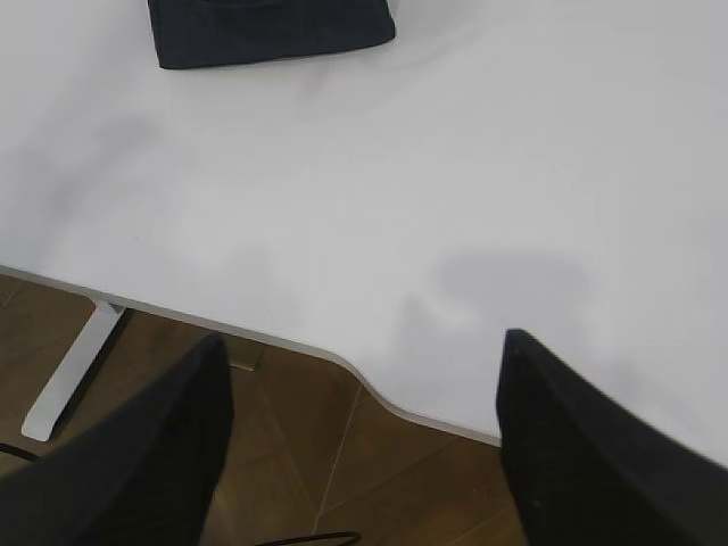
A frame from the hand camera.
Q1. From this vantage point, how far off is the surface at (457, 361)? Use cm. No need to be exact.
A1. Depth: 36 centimeters.

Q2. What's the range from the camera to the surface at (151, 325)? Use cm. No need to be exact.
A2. 121 centimeters.

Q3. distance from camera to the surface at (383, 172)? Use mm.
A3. Its depth is about 462 millimeters.

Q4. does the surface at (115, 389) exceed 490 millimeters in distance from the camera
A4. Yes

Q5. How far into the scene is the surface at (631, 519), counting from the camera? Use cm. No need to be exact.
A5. It's roughly 6 centimeters from the lens.

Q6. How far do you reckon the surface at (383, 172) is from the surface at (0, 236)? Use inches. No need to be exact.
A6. They're about 12 inches apart.

